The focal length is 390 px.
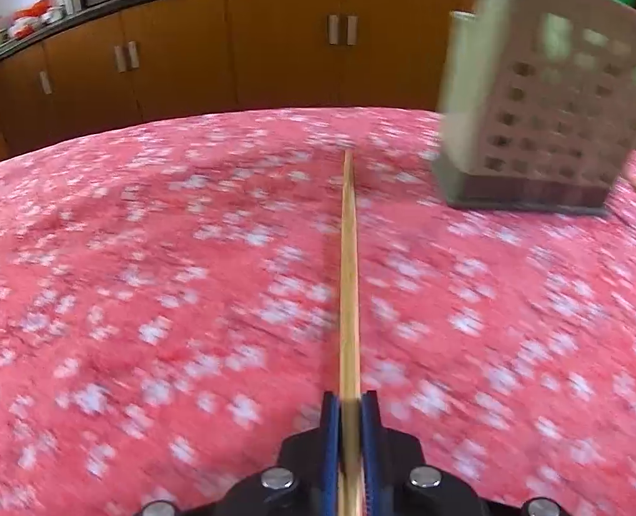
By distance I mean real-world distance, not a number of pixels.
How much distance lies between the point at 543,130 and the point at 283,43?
1235 millimetres

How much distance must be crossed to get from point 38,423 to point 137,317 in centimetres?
6.7

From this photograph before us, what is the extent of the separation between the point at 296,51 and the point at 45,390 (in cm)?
132.8

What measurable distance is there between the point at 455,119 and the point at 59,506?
26.4 cm

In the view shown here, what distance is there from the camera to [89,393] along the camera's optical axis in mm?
130

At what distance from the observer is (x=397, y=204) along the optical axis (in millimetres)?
212

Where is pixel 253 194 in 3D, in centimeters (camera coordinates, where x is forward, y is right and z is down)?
(22.1, -3.7, -3.7)

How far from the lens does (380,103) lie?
1342 millimetres

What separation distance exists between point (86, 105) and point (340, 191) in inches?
60.80

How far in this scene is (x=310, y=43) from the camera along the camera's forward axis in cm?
118.4

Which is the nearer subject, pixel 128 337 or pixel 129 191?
pixel 128 337

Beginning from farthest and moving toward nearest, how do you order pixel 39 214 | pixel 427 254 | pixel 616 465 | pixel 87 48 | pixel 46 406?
pixel 87 48
pixel 39 214
pixel 427 254
pixel 46 406
pixel 616 465

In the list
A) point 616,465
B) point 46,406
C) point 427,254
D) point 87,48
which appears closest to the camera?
point 616,465

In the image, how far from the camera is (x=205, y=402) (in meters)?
0.13

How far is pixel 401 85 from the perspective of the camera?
4.219ft

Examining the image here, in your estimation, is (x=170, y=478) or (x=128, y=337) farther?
(x=128, y=337)

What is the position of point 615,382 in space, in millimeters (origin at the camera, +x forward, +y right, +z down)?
(124, 129, 50)

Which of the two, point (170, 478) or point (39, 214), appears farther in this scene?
point (39, 214)

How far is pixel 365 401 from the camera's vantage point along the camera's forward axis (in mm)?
109

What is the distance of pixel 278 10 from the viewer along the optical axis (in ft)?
3.61

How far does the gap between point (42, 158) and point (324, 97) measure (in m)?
1.17

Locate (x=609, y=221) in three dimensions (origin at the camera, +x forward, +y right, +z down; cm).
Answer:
(21.3, 20.2, -3.4)

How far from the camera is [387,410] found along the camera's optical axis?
0.411ft
